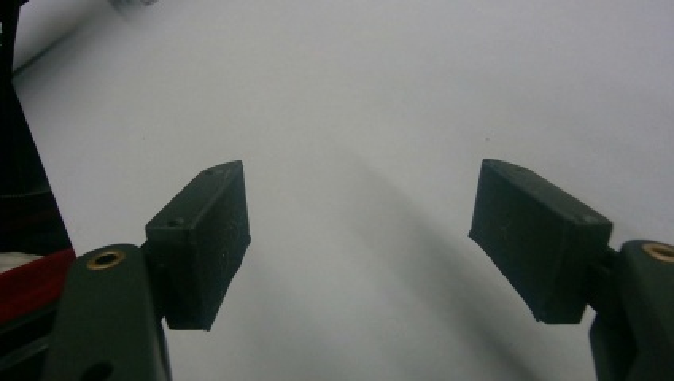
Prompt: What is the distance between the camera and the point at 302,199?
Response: 16.7 cm.

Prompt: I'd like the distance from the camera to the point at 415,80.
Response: 18.3 cm.

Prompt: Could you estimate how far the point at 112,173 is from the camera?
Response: 21.9 cm.

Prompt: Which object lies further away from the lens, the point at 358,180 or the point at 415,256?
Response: The point at 358,180.

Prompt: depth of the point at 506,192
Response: 8.7 cm.

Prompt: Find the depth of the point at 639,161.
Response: 13.1 cm.

